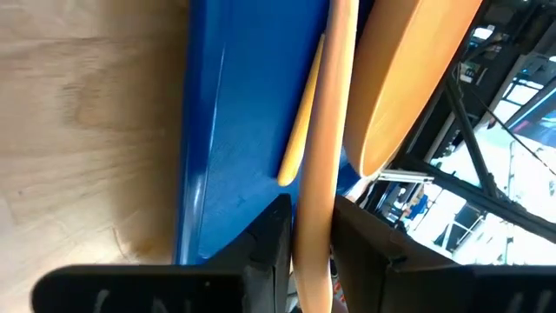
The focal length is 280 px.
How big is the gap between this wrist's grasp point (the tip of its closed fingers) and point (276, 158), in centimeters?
7.3

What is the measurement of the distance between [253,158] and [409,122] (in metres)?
0.24

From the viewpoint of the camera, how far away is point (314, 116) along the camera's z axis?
0.08 m

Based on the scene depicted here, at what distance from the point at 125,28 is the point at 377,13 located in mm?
128

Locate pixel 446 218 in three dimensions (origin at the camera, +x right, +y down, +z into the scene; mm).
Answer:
(2327, 842, 3919)

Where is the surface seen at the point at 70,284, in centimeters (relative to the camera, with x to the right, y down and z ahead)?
(-2.7, 1.6, 3.5)

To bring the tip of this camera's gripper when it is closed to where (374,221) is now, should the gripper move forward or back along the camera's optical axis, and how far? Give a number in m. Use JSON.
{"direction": "back", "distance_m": 0.031}

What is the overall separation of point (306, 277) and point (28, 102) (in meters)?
0.09

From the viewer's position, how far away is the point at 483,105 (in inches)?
28.95

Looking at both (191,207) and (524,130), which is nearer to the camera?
(191,207)

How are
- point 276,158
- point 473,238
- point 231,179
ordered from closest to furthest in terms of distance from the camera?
point 231,179 < point 276,158 < point 473,238

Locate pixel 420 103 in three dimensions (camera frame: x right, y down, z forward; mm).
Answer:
(163, -64, 324)

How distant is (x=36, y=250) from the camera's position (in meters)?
0.09

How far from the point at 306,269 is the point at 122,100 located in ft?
0.24

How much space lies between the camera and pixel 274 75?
13.5 centimetres

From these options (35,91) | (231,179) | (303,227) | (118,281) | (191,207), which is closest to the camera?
(118,281)

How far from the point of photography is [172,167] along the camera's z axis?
0.11 meters

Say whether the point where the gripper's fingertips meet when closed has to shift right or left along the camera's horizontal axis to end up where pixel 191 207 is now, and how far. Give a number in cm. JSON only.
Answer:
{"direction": "left", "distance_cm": 4.5}

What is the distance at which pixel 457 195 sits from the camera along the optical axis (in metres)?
0.68

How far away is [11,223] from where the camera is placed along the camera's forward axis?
0.07 meters

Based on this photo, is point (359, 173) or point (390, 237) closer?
point (390, 237)

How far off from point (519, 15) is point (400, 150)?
0.35 m

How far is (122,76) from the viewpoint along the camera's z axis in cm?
7.9

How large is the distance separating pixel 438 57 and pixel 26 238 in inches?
14.17

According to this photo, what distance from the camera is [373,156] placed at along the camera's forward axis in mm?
280

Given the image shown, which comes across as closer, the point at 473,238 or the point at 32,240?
the point at 32,240

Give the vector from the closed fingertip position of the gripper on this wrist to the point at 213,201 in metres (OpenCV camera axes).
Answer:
(-0.045, 0.003, 0.037)
